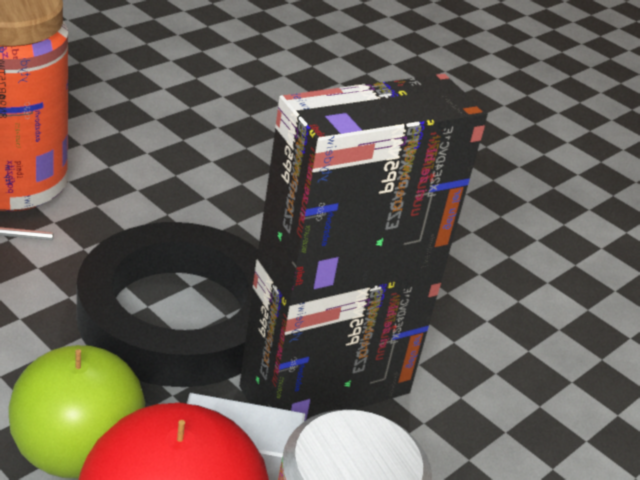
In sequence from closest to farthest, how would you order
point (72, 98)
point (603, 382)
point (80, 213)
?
point (603, 382)
point (80, 213)
point (72, 98)

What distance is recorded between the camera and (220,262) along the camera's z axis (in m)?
0.632

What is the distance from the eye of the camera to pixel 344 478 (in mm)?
364

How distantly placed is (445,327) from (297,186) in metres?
0.206

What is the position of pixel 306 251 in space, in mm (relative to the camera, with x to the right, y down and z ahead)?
(-6, 5, 481)

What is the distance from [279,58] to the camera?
0.876 m

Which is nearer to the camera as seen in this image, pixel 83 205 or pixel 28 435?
pixel 28 435

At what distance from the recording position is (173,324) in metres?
0.608

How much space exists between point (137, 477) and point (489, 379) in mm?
249

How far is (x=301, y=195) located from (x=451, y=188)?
0.257ft

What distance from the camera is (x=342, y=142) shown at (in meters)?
0.451

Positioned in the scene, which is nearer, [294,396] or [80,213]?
[294,396]

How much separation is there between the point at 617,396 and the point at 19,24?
396 millimetres

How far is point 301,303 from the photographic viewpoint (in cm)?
50.1

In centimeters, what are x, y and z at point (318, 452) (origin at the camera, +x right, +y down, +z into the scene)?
(-0.1, 7.4, 37.1)

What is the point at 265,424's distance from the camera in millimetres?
520

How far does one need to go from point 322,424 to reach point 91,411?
14.3 cm

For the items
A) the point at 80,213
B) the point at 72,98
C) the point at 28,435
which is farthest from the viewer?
the point at 72,98

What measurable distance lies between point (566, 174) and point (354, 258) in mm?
347

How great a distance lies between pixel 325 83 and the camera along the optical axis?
85.4 centimetres

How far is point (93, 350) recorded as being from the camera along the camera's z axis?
50.5 centimetres

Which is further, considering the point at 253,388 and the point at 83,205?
the point at 83,205

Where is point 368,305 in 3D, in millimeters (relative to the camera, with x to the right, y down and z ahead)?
(24, 32, 526)
